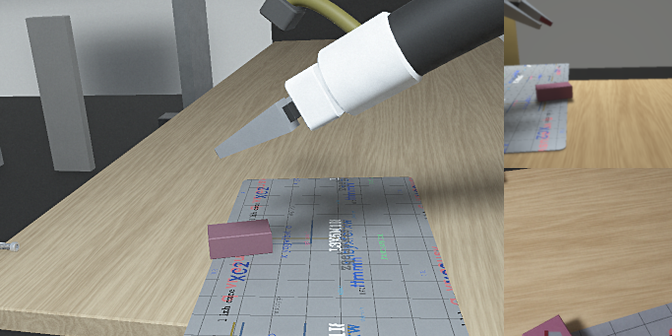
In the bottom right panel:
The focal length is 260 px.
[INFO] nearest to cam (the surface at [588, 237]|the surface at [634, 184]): surface at [588, 237]
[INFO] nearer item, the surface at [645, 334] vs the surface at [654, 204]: surface at [645, 334]
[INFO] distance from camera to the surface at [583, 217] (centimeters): 36
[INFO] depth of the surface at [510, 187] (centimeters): 39
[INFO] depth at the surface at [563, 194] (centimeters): 39
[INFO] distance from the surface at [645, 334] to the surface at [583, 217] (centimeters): 17
